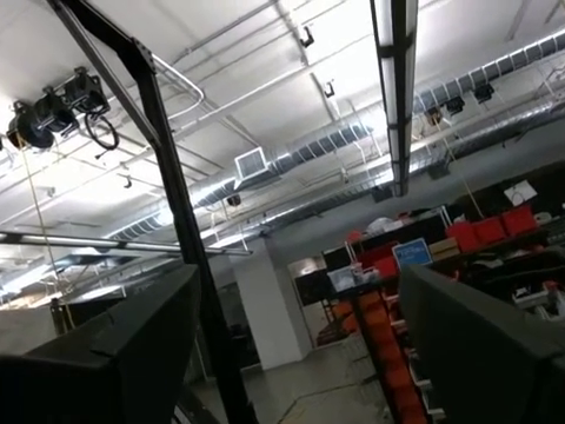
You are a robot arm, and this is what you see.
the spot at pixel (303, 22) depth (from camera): 2.83 m
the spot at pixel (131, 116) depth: 0.72 m
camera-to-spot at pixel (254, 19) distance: 2.65 m
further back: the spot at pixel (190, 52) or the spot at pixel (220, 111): the spot at pixel (220, 111)
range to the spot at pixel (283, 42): 2.96 m
